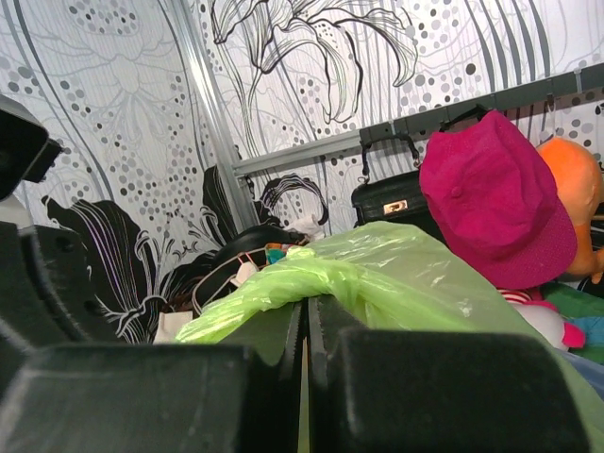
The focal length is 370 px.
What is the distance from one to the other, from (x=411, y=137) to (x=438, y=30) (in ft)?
0.560

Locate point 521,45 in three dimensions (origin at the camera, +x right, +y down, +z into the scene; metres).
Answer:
(0.320, -0.273, 0.532)

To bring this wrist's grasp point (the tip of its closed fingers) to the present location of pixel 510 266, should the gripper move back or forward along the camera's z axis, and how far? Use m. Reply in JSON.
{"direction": "forward", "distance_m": 0.386}

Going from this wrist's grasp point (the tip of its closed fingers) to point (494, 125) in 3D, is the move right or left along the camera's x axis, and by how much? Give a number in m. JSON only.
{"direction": "right", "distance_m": 0.253}

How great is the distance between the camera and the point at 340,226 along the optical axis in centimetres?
83.1

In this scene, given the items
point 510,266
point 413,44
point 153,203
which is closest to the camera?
point 510,266

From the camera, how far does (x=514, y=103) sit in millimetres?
538

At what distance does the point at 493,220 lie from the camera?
19.34 inches

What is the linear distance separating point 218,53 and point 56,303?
0.824 m

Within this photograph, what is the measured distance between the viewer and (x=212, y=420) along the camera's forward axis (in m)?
0.030

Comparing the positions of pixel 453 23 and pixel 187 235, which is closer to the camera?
pixel 453 23

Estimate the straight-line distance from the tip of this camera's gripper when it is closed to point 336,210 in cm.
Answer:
68.1

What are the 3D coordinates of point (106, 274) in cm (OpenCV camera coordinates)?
(-37.5, 8.0, 69.1)

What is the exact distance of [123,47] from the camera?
73.3cm

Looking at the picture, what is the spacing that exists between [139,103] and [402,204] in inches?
22.47

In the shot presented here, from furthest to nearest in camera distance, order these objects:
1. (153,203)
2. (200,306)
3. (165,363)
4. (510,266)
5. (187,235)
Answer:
(187,235) → (153,203) → (200,306) → (510,266) → (165,363)

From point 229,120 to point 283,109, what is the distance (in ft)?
0.545

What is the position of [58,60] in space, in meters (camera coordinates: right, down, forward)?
(-0.431, -0.301, 0.638)

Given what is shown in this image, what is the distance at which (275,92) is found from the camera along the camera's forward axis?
79.2 cm

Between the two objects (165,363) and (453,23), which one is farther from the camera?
(453,23)

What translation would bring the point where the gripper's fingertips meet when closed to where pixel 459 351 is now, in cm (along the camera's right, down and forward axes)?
(1.4, -0.7, -11.6)

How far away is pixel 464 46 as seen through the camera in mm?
572

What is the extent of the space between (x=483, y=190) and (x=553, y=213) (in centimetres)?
9.7

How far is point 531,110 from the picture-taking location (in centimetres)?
55.3

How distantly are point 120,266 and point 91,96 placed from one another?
0.325 metres

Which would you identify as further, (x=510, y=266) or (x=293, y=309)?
(x=510, y=266)

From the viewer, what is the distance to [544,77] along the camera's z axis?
529 millimetres
